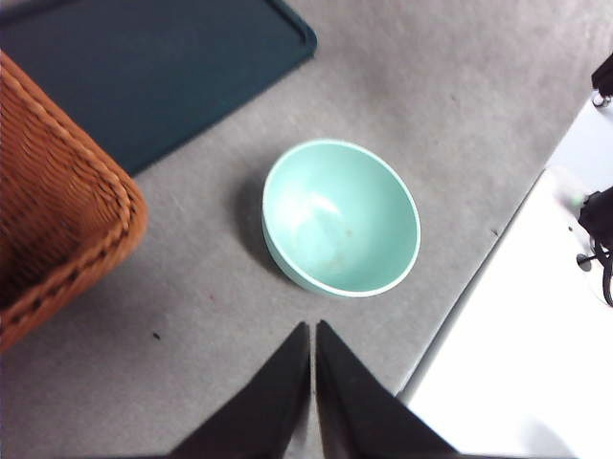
3D distance between pixel column 20, row 248 and pixel column 509, row 438 (inches): 14.7
Distance (the bowl at column 340, row 219, pixel column 120, row 189) (inches): 7.0
sensor-to-bowl at column 340, row 219 distance (inches): 14.5
camera proximity pixel column 509, row 438 vs pixel column 190, row 316: pixel column 190, row 316
pixel column 20, row 248 depth from viewpoint (inches): 10.6
measured depth of pixel column 196, row 351 (inches): 11.4
foreground pick, pixel column 65, row 168 vs pixel column 554, row 394: pixel column 65, row 168
